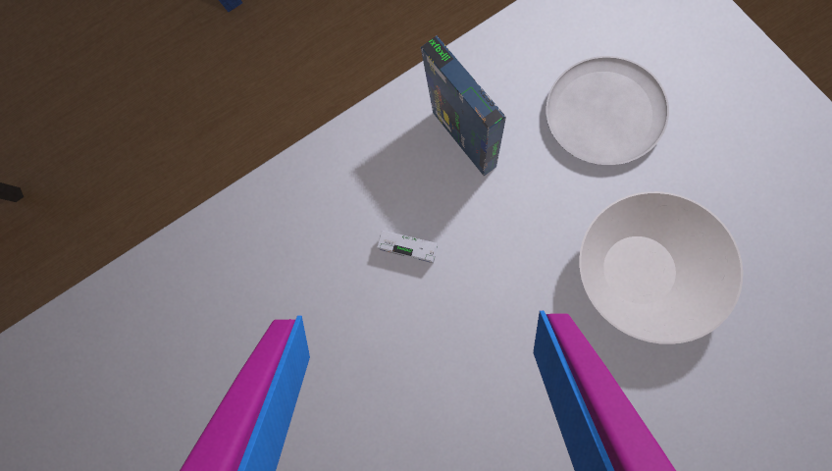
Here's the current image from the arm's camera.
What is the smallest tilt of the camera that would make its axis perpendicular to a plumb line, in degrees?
78°

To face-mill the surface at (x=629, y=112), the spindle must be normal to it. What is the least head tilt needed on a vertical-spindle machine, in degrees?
0°

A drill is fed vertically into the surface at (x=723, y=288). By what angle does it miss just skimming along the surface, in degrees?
36°

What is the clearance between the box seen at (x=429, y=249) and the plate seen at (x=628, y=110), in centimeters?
19 centimetres

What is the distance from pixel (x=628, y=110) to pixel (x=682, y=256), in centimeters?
19 centimetres

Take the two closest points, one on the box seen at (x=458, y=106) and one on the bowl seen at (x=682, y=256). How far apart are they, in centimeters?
13 centimetres

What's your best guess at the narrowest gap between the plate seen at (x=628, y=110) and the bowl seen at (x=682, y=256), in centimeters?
6 centimetres

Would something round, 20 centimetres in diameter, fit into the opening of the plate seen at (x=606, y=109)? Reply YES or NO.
NO

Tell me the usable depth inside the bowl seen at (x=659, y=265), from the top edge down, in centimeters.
5 centimetres

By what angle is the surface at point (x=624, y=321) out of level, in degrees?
54°

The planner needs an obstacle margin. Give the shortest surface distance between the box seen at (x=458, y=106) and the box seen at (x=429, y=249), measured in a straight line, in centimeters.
11 centimetres

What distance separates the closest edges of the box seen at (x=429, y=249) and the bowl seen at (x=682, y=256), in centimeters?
16 centimetres

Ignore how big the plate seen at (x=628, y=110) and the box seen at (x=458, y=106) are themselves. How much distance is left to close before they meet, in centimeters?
7 centimetres

